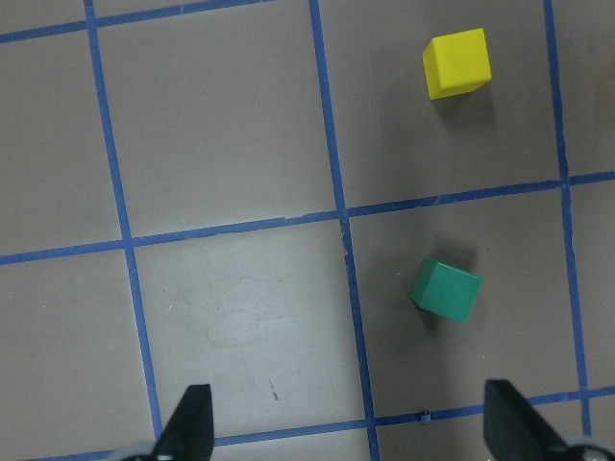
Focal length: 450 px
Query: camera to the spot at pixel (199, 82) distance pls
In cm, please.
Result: 47.8
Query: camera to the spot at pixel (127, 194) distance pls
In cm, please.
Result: 48.7
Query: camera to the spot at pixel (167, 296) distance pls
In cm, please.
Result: 49.5
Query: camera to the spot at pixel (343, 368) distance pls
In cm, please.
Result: 49.8
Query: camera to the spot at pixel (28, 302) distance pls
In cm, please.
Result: 49.7
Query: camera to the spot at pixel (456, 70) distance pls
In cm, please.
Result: 42.6
